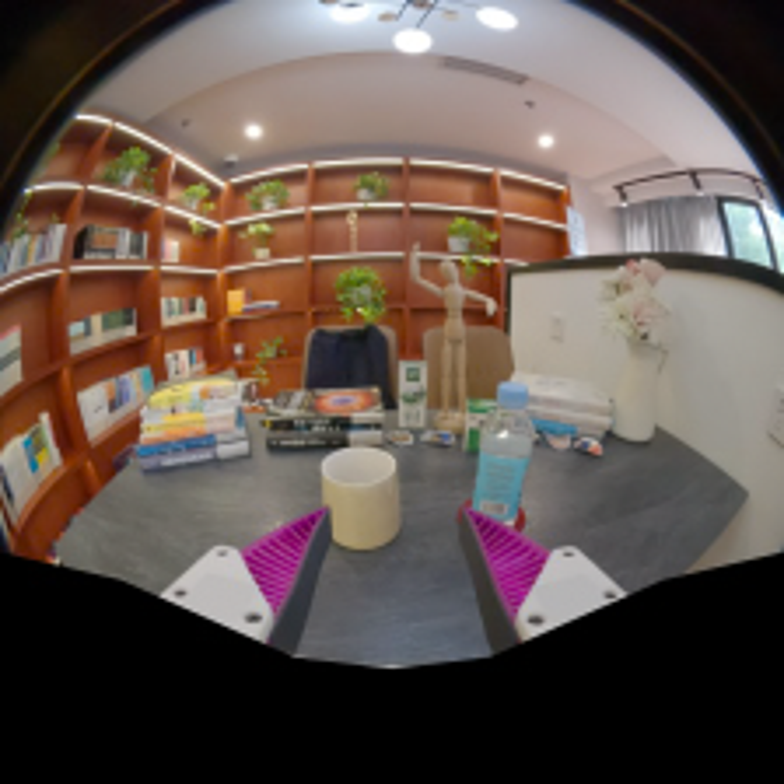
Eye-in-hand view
Question: Hey, how wide's the cup at (362, 491) in mm? Digits only.
Answer: 74

Question: how far away is the cup at (362, 491) from the camera in this shot
Answer in mm. Digits only.
Answer: 276

Question: If I drew a straight line from the bottle at (509, 435) to the cup at (362, 491), how long would it be in mm? Digits only.
Answer: 149

